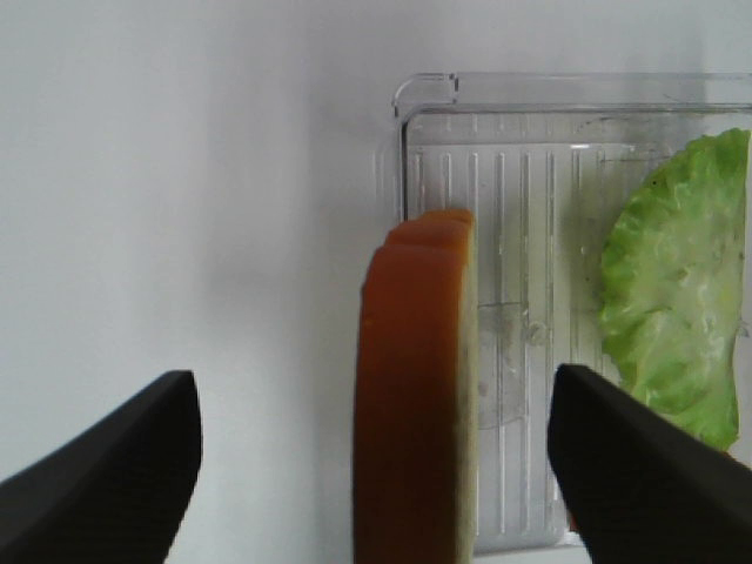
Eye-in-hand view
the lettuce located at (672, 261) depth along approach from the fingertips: 7.8 cm
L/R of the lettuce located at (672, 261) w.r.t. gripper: Right
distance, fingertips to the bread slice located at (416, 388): 2.0 cm
